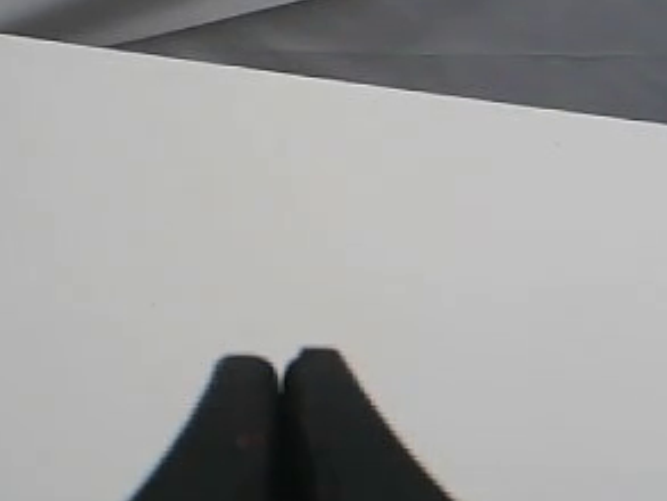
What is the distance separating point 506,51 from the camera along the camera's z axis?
3.996 feet

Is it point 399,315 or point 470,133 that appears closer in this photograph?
point 399,315

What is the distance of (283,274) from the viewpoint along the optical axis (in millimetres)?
527

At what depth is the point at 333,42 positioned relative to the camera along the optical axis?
3.993 feet

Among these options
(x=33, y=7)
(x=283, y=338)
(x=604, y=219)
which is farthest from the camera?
(x=33, y=7)

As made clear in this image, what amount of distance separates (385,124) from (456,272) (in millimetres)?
156

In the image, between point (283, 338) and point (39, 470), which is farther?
point (283, 338)

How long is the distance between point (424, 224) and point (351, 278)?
6.7 centimetres

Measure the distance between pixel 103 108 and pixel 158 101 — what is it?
1.36 inches

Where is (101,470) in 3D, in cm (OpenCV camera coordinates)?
(-8.4, 7.9, 40.8)

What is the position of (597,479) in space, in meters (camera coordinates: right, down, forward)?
(0.098, 0.085, 0.435)

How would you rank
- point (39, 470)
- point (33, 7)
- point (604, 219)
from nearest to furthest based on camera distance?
point (39, 470) < point (604, 219) < point (33, 7)

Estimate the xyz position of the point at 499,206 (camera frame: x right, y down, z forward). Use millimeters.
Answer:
(88, -24, 602)

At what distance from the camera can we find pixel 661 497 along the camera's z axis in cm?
43.0

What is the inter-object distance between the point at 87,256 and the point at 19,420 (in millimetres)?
114

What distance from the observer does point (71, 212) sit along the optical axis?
0.553 m

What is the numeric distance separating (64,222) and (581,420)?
25.8cm

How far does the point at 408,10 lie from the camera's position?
1193 millimetres

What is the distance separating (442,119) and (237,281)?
0.222m

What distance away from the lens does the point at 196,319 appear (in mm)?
490

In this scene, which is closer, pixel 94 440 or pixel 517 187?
pixel 94 440

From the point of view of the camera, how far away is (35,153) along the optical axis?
0.596m

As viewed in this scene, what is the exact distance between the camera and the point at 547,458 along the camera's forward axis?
442 mm
